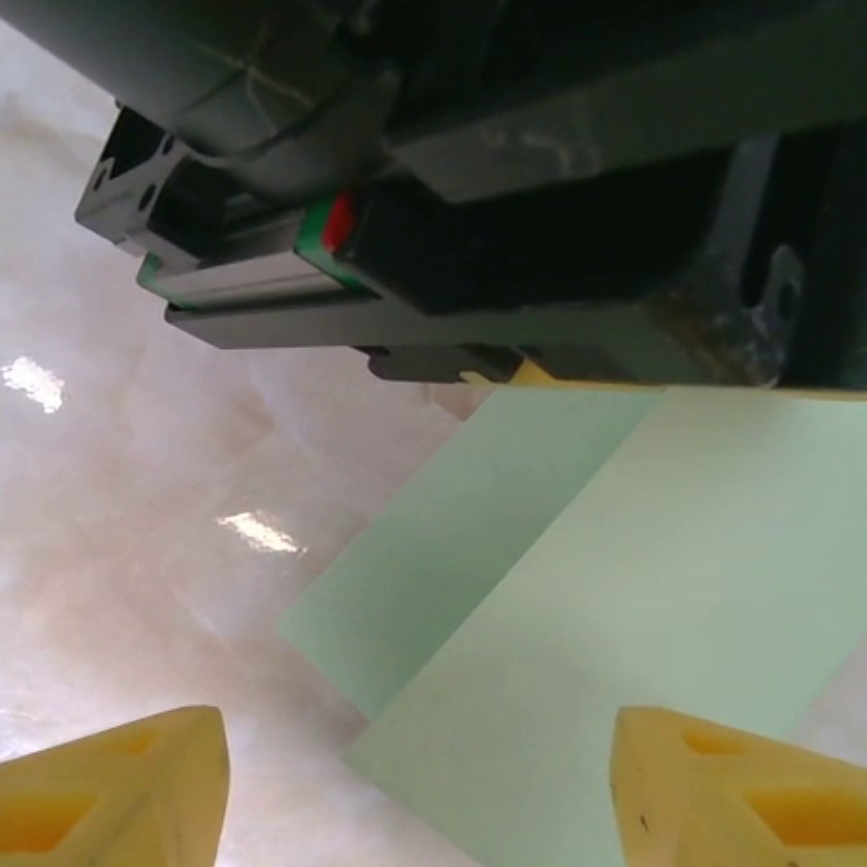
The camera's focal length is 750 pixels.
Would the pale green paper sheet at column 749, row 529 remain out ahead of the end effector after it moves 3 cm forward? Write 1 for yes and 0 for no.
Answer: 1
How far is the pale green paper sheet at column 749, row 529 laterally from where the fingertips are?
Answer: Right: 73 mm
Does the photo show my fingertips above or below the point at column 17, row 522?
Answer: Below
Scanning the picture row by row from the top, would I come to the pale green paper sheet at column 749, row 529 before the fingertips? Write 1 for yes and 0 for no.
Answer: 1
